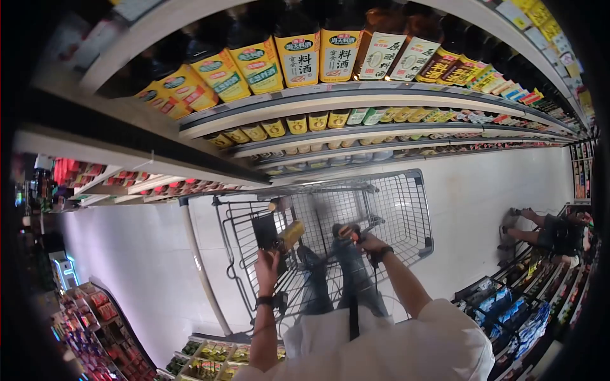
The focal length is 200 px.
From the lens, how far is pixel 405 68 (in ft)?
0.977

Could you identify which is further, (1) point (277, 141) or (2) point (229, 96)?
(1) point (277, 141)

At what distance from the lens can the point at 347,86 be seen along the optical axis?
36.0cm

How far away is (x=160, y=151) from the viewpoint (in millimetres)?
668

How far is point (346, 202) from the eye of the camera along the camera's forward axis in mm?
1683

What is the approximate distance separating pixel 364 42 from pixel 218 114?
32.3cm

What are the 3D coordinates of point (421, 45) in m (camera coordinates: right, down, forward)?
(0.192, -0.246, 0.222)

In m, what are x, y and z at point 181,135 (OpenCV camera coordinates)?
(-0.300, -0.127, 0.377)

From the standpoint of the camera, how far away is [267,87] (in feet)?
1.087

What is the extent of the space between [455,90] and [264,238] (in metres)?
0.802

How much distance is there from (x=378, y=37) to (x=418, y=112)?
0.423m

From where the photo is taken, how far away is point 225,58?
224mm

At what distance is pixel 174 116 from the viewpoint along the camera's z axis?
13.59 inches

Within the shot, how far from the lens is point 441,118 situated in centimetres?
59.9

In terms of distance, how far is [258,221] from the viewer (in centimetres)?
73.2

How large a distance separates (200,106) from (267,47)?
0.206 metres

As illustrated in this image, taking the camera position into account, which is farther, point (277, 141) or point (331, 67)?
point (277, 141)

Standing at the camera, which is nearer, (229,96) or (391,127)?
(229,96)

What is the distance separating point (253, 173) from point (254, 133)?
2.149 feet

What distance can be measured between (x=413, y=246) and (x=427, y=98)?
64.9 centimetres

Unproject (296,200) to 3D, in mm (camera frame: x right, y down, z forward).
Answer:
(-63, 55, 1005)
